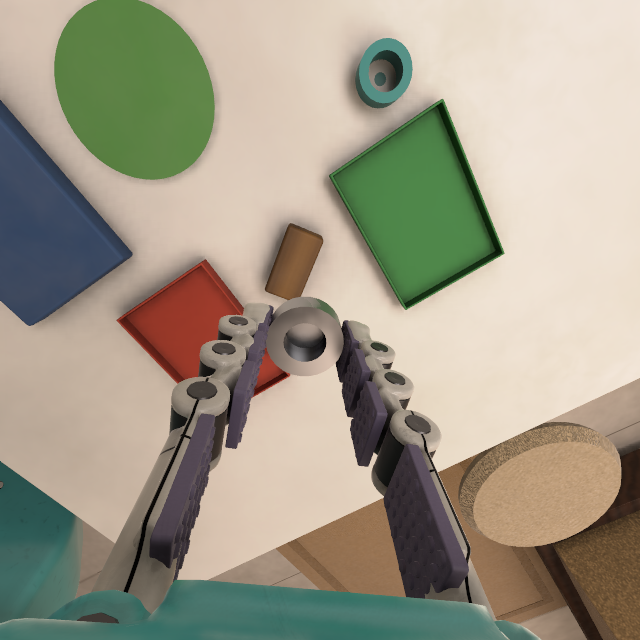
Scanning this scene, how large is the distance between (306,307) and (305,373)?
0.03 meters

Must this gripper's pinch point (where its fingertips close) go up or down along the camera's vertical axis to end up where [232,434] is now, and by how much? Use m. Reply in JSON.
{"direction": "down", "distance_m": 0.021}

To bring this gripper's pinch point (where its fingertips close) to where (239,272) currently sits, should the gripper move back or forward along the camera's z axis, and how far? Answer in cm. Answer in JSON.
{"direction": "forward", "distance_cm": 17.1}

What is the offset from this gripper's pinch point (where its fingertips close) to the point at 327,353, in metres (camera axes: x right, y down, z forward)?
(0.010, 0.002, 0.007)

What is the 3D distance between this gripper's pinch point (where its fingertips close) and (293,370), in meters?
0.01

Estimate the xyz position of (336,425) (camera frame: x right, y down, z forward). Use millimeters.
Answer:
(20, 126, 397)

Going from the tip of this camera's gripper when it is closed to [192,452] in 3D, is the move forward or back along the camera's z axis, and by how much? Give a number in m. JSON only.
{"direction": "back", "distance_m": 0.078}

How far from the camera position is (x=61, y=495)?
1.381 ft

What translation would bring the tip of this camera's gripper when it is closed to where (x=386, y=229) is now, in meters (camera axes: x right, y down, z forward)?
(0.068, -0.097, 0.155)

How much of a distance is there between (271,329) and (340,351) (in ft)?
0.11

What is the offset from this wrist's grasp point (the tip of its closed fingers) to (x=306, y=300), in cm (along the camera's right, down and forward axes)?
(0.1, -2.3, 0.5)

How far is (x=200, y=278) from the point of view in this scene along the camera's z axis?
12.37 inches

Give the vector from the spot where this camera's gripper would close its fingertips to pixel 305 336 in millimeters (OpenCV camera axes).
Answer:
(0, -6, 19)

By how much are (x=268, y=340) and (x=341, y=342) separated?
3.4 cm

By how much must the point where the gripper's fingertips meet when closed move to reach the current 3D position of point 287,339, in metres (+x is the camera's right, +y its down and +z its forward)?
(-0.010, -0.004, 0.018)

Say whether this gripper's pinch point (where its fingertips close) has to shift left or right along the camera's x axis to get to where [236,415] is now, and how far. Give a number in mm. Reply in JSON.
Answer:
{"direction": "left", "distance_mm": 18}

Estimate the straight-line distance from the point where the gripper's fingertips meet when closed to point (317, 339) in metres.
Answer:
0.02

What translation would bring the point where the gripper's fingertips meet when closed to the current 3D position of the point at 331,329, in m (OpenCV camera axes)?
(0.012, -0.010, 0.002)

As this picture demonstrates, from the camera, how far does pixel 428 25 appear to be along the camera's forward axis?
252 millimetres

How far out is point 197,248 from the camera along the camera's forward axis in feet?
1.01
